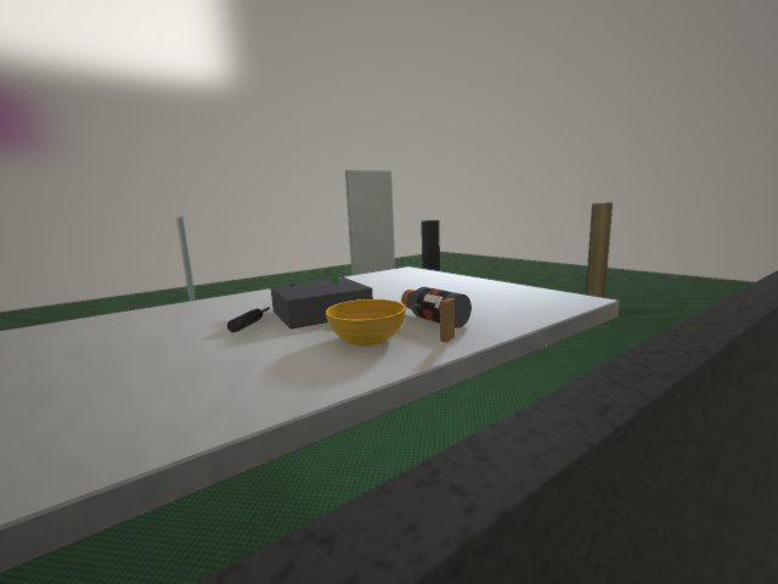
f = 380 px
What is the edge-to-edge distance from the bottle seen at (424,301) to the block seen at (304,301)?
Approx. 5 cm
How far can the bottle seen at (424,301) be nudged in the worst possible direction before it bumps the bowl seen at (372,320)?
Approx. 5 cm
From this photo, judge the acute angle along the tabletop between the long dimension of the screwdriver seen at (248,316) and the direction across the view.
Approx. 78 degrees
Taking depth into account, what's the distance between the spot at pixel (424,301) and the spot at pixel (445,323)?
Approx. 8 cm
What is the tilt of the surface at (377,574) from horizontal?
Approx. 0 degrees
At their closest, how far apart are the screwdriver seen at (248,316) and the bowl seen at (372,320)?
Approx. 15 cm
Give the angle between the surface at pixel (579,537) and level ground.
Approx. 90 degrees
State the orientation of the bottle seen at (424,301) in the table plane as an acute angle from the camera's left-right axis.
Approx. 52 degrees
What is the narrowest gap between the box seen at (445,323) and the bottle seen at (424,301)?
Approx. 2 cm
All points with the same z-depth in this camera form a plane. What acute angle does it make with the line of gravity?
Approx. 13 degrees
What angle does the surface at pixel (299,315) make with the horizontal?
Approx. 90 degrees
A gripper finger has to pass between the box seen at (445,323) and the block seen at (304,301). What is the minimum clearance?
Approx. 16 cm
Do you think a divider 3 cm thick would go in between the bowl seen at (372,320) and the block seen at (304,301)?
Yes
